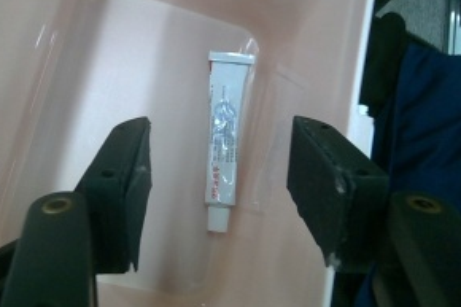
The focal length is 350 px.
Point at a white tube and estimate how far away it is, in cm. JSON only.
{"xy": [231, 64], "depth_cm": 25.6}
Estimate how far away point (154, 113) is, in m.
0.251
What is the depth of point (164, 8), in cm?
26.2
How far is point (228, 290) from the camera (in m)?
0.231
